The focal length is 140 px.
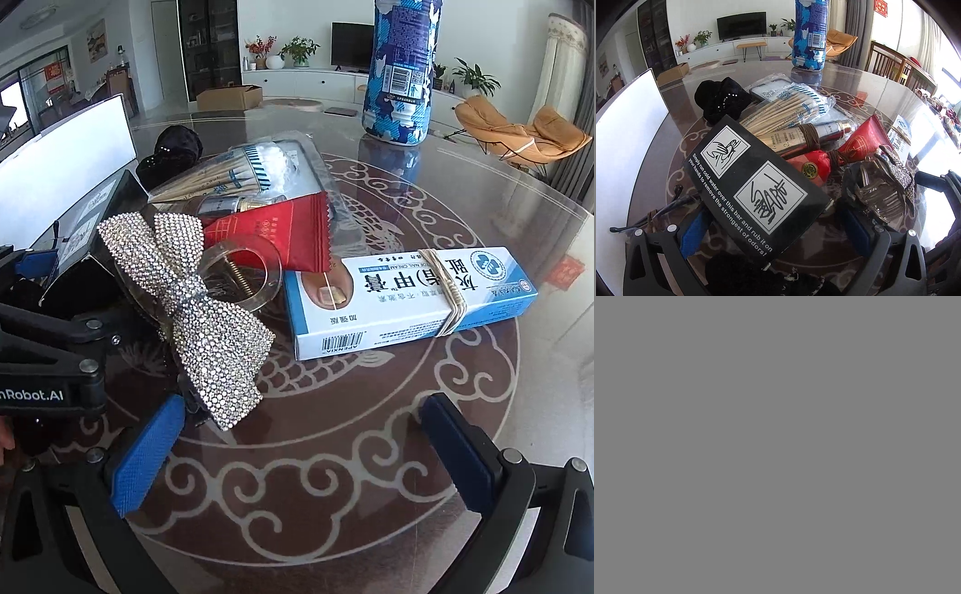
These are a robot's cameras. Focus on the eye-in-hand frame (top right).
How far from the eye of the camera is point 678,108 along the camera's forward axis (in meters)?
0.210

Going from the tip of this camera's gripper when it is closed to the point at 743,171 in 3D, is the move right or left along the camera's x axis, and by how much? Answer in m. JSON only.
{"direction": "left", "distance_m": 0.019}

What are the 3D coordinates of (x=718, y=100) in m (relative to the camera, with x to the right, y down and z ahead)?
(-0.062, -0.063, 0.136)

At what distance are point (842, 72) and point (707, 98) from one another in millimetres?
370

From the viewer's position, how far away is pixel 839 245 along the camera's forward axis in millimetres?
90

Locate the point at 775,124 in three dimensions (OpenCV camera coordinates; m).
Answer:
(0.000, -0.035, 0.142)

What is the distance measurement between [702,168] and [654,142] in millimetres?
157

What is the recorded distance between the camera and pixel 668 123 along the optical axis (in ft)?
0.608

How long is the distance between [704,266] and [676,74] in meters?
2.883

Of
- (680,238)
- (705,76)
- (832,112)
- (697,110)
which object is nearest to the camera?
(680,238)

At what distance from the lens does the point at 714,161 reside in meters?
0.090

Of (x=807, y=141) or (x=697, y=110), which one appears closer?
(x=807, y=141)

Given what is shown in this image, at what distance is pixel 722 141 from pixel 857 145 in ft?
0.351

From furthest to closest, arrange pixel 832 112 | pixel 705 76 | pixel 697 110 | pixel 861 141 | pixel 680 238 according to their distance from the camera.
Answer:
1. pixel 705 76
2. pixel 697 110
3. pixel 832 112
4. pixel 861 141
5. pixel 680 238

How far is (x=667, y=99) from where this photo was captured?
24.7 cm

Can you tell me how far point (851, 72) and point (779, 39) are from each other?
7.693ft

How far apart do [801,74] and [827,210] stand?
0.295 meters

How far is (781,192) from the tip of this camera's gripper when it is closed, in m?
0.060

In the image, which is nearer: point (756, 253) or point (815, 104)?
point (756, 253)

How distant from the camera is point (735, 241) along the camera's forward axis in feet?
0.223

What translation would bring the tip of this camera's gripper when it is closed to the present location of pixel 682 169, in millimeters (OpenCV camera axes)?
(-103, -22, 2)

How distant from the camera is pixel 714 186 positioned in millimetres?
83

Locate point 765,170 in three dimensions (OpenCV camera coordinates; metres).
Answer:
(-0.006, 0.007, 0.080)

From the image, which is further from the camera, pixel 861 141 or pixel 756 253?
pixel 861 141

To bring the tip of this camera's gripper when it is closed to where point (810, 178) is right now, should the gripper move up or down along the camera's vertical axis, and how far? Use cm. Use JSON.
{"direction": "up", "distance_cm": 1.9}

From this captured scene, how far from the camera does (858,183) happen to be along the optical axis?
0.079 m

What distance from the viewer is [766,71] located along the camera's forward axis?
11.40 inches
